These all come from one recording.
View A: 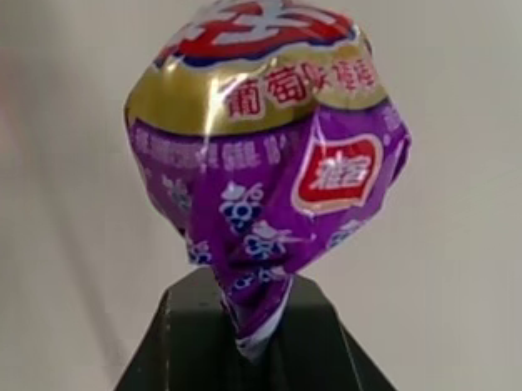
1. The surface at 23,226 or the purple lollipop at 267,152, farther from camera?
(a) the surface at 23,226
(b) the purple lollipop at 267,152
(a)
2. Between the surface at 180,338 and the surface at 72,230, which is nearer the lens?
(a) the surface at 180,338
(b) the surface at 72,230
(a)
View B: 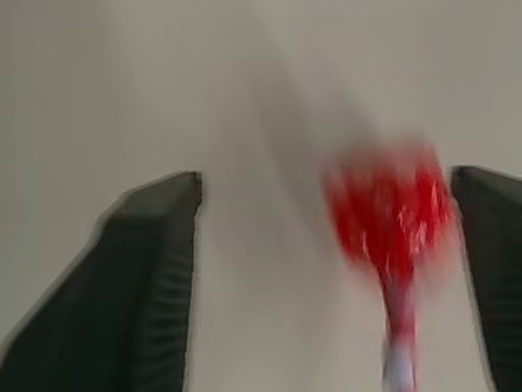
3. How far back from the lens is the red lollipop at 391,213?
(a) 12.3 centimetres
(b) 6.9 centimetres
(a)
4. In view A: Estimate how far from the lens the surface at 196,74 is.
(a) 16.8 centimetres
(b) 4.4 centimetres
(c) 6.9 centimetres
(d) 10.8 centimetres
(c)
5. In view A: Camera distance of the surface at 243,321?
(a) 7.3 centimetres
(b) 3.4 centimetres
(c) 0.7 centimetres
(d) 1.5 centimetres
(a)
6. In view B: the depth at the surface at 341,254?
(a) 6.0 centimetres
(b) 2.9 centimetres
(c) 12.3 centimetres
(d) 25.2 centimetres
(c)
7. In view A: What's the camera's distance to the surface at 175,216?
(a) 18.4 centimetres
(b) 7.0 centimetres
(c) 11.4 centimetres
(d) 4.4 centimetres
(b)
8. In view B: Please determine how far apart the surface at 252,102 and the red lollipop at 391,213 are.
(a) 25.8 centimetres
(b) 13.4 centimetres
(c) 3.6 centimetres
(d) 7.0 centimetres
(c)
